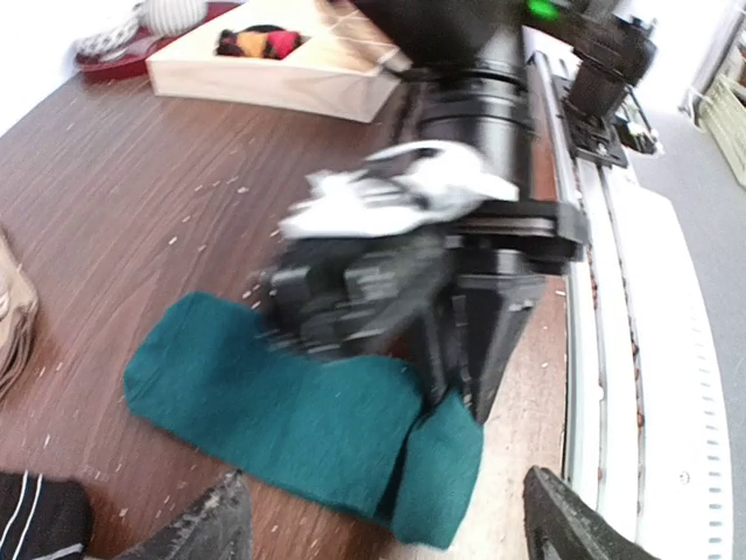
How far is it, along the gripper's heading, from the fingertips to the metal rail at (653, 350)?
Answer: Something like 127 millimeters.
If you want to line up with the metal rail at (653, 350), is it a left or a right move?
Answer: My answer: right.
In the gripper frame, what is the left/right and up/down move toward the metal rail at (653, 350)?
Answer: You'd move 182 millimeters to the right and 45 millimeters down.
